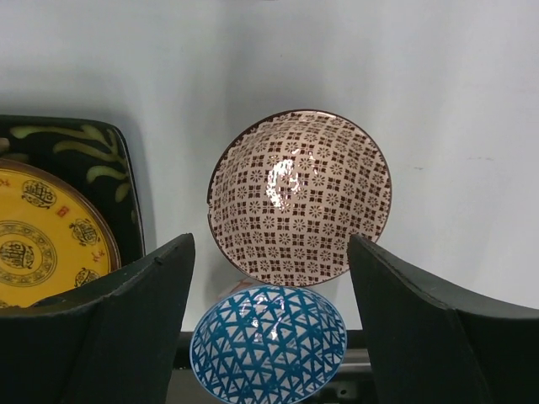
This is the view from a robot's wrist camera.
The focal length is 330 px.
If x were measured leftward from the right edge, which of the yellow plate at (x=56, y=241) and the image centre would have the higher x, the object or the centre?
The object.

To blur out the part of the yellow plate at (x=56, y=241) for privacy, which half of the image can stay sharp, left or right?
Right.

